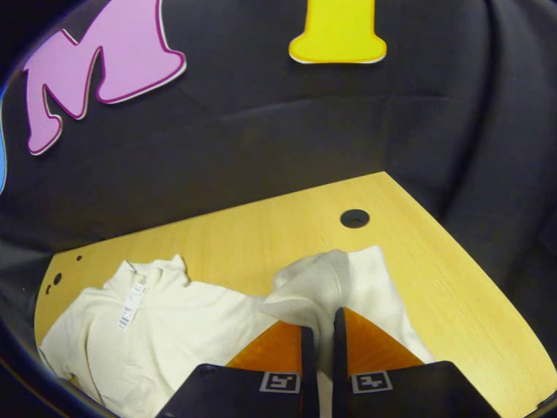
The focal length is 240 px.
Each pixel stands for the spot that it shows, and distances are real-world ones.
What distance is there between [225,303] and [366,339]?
0.915ft

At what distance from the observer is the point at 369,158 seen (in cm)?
48.2

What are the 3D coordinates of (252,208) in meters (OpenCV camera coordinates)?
(-0.057, -0.001, 0.511)

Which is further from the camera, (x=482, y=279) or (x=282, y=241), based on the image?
(x=282, y=241)

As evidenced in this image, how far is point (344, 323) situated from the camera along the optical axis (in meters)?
0.113

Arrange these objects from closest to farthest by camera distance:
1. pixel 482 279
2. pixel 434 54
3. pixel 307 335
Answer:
pixel 307 335 < pixel 482 279 < pixel 434 54

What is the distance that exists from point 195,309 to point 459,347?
1.214 feet

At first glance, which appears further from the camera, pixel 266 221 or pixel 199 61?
pixel 266 221

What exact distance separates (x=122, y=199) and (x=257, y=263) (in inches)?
13.14

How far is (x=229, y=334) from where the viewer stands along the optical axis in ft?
0.916

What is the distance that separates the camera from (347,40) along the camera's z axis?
0.274m

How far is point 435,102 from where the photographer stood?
37.3cm

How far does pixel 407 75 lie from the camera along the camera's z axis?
329 millimetres

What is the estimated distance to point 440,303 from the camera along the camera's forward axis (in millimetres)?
233

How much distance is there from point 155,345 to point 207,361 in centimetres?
8.7

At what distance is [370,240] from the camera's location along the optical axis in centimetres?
36.2

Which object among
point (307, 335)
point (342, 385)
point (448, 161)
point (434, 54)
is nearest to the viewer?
point (342, 385)

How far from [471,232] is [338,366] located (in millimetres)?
597

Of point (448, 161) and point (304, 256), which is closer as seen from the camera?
point (304, 256)

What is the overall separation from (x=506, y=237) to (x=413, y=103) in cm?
44.1

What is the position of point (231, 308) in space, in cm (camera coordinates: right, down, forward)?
(-7.5, 16.5, 31.6)

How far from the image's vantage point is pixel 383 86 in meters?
0.348

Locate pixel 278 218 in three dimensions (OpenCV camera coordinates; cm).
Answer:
(0.0, 2.1, 46.6)
